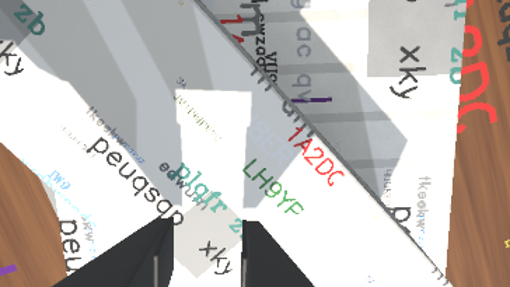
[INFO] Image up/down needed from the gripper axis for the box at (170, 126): up
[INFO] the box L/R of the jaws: left
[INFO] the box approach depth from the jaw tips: 0.9 inches
